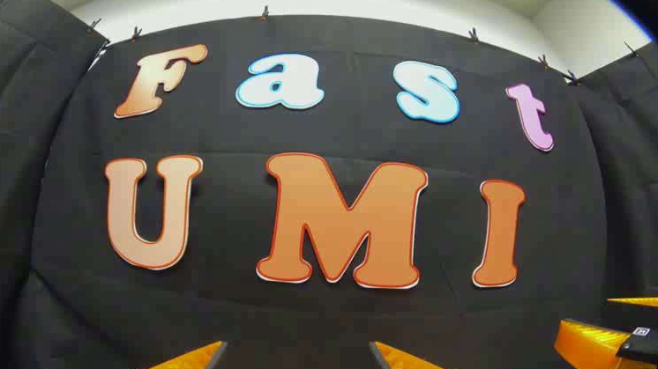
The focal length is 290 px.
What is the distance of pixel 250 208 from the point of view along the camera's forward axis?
63.7 cm

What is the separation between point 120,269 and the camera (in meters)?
0.578

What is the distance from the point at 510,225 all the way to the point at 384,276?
366 millimetres

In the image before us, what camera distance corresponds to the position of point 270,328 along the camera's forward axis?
588 mm

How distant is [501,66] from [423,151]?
57.7cm

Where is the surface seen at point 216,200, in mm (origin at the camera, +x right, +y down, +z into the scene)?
(-267, 38, 634)

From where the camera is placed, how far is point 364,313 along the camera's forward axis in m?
0.609

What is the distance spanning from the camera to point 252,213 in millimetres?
635

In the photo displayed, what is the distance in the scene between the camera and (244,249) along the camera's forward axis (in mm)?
617

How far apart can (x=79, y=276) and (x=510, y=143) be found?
1356 mm

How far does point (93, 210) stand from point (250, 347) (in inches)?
24.69

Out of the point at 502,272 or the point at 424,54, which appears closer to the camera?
the point at 502,272

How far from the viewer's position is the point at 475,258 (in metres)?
0.607

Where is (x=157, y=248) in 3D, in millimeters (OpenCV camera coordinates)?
(-430, 173, 598)

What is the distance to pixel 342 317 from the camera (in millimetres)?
614

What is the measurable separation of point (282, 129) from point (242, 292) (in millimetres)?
465

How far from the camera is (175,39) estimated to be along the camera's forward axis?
75.7cm

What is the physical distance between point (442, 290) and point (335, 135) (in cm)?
49.0

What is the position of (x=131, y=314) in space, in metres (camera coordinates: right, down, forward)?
(-0.536, 0.389, 0.553)
